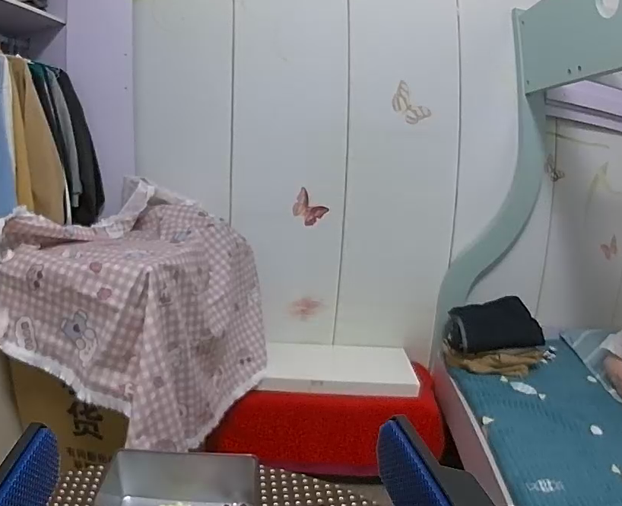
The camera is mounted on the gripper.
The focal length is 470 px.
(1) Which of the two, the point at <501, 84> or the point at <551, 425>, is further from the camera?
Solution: point at <501, 84>
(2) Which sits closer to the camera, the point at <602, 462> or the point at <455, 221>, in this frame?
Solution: point at <602, 462>
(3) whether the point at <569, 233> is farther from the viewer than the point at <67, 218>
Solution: yes
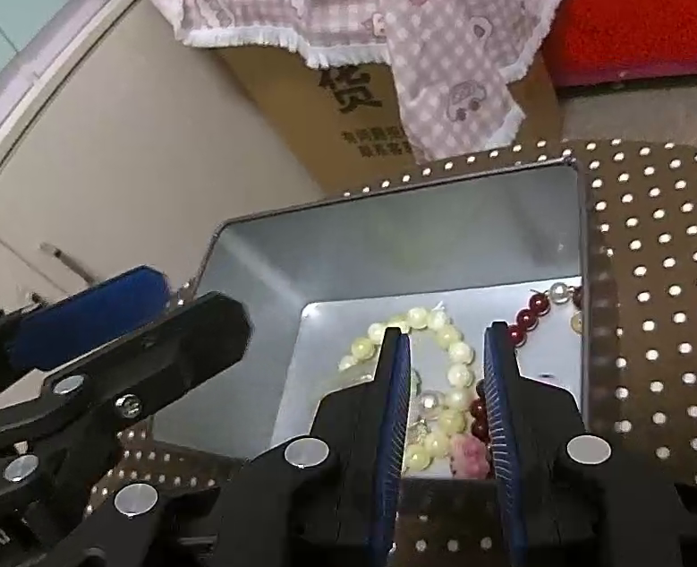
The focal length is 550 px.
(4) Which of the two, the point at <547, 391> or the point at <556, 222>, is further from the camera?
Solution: point at <556, 222>
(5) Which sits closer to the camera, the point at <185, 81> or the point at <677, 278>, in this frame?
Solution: point at <677, 278>
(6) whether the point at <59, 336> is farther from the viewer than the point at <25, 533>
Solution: yes
